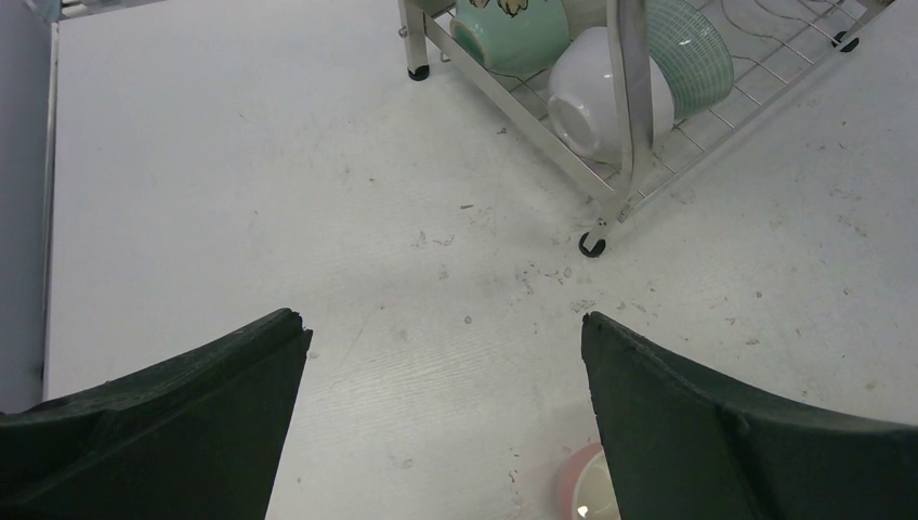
After going 20 cm forward, am I still short of the green mug at pixel (511,33)? Yes or no?
Yes.
Is the mint-green bowl at pixel (690,51) further left than the gripper is? Yes or no?
No.
aligned with the green mug at pixel (511,33) within 4 cm? Yes or no?
No.
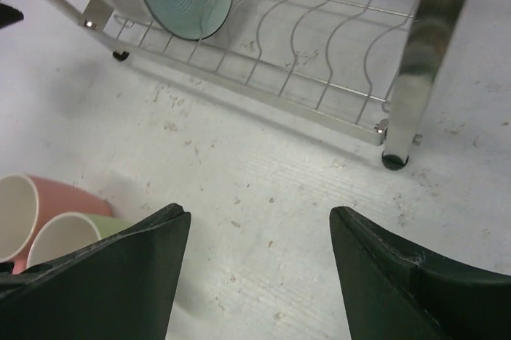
After going 5 cm forward, am I still short of the pink mug at pixel (25,200)? Yes or no?
Yes.
Is the pink mug at pixel (25,200) further left than the gripper is? Yes or no?
Yes.
